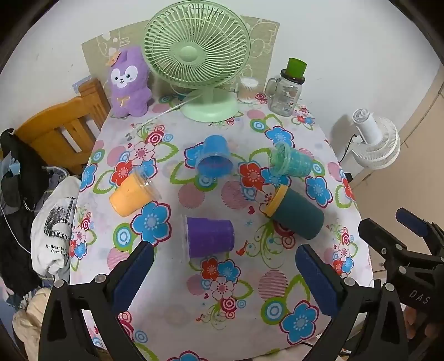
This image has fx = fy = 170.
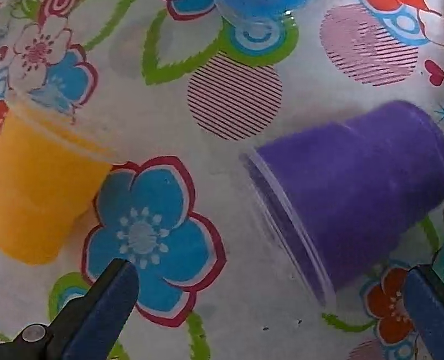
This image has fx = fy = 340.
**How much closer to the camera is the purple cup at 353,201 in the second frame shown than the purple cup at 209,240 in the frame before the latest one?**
134 mm

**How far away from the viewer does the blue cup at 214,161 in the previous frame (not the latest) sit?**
364 mm

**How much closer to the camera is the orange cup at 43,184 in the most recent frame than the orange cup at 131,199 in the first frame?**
125 mm

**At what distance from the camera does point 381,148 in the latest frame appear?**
112 mm

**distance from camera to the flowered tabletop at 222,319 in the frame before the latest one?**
236 mm

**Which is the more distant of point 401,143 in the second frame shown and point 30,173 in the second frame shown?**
point 30,173 in the second frame shown

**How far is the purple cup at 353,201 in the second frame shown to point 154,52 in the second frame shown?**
161 mm

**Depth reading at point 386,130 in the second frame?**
117 mm

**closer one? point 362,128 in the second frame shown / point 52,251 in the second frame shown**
point 362,128 in the second frame shown

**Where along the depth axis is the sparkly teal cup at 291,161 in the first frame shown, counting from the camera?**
318 mm

